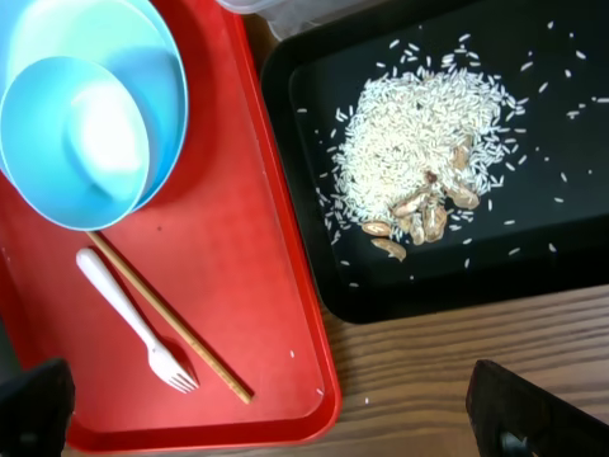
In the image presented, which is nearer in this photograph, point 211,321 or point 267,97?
point 267,97

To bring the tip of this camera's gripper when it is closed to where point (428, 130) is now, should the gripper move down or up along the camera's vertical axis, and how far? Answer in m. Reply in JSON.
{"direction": "up", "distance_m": 0.097}

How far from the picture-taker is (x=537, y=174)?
0.898ft

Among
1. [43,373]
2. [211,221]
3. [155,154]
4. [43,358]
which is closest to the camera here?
[43,373]

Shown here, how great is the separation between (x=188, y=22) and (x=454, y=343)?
30.3 centimetres

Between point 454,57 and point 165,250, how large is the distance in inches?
9.95

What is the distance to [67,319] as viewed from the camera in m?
0.37

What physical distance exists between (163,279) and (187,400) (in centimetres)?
11.7

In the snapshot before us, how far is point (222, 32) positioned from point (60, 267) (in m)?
0.25

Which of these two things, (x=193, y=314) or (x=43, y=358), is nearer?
(x=193, y=314)

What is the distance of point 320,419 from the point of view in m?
0.34

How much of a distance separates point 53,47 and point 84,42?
27 millimetres

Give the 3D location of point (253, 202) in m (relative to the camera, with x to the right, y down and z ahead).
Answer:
(-0.040, -0.020, 0.311)

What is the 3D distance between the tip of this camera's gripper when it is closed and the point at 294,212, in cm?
19.1

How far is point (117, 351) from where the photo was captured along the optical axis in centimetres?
36.8

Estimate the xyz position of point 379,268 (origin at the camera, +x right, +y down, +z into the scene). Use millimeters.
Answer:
(54, 29, 307)

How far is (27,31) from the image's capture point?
0.29m

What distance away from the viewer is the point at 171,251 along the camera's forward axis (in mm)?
332

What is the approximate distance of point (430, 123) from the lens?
0.883 feet

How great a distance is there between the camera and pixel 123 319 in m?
0.36

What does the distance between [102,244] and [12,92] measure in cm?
13.2

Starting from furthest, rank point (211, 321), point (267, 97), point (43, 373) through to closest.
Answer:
point (211, 321), point (267, 97), point (43, 373)

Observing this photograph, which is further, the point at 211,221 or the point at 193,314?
the point at 193,314

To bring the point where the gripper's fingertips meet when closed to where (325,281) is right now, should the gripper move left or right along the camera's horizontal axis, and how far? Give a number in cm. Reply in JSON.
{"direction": "right", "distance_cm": 2.3}

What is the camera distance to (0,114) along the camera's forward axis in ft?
0.88

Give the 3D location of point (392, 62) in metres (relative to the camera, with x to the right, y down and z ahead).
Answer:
(0.056, -0.107, 0.270)

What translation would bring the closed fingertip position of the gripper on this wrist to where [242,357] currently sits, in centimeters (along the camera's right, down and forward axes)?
(-4.4, 7.5, 25.1)
